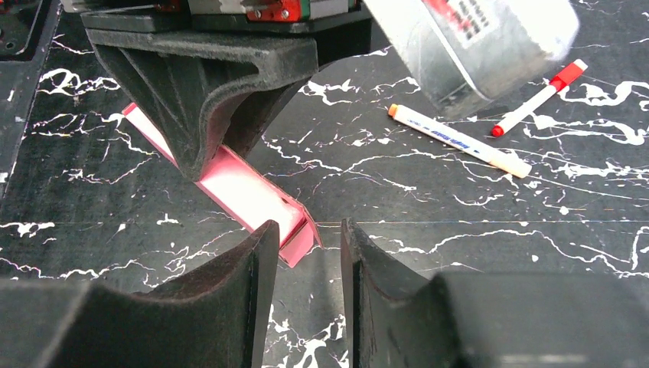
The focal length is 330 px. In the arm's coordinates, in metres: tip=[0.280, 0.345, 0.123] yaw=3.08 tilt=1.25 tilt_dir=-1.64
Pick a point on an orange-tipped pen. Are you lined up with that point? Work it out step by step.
Orange-tipped pen: pixel (457, 141)
Where the gripper would land if lowered straight down: (310, 262)
Error right in the image ~ 0.120 m
Error up in the image ~ 0.095 m
Image right, in the arm's axes = (cos(yaw), sin(yaw)) = (cos(3.08), sin(3.08)) = (-0.998, 0.062)
Image up, in the arm's axes = (-sin(yaw), cos(yaw)) = (-0.062, -0.998)
Move = error right * image right + error up * image up = 0.120 * (-0.998, 0.062) + 0.095 * (-0.062, -0.998) = (-0.126, -0.087) m
Goal = tip + move = (0.280, 0.345) + (-0.126, -0.087) = (0.154, 0.258) m
Length of the move = sqrt((-0.126)**2 + (-0.087)**2) = 0.153 m
Lined up (within 0.02 m)? 0.153 >= 0.02, so no
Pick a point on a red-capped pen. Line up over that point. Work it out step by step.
Red-capped pen: pixel (538, 99)
Where the gripper would land if lowered straight down: (310, 262)
Error right in the image ~ 0.198 m
Error up in the image ~ 0.135 m
Image right, in the arm's axes = (cos(yaw), sin(yaw)) = (cos(3.08), sin(3.08)) = (-0.998, 0.062)
Image up, in the arm's axes = (-sin(yaw), cos(yaw)) = (-0.062, -0.998)
Move = error right * image right + error up * image up = 0.198 * (-0.998, 0.062) + 0.135 * (-0.062, -0.998) = (-0.206, -0.122) m
Goal = tip + move = (0.280, 0.345) + (-0.206, -0.122) = (0.074, 0.223) m
Length of the move = sqrt((-0.206)**2 + (-0.122)**2) = 0.239 m
Lined up before the move (within 0.02 m)? 0.239 >= 0.02, so no
